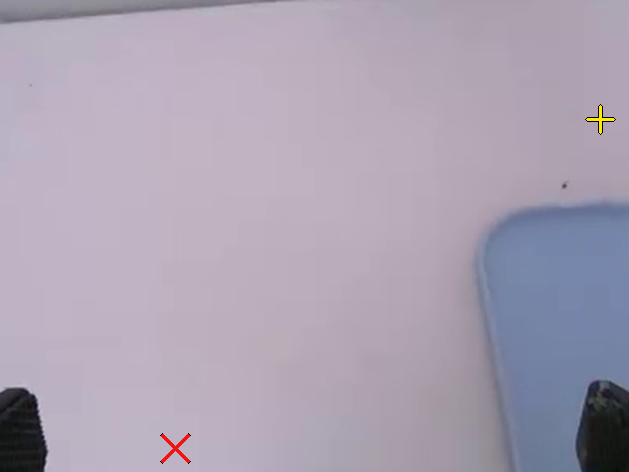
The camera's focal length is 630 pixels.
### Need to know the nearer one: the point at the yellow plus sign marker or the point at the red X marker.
The point at the red X marker

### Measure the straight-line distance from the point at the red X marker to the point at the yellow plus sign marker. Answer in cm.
~32.2 cm

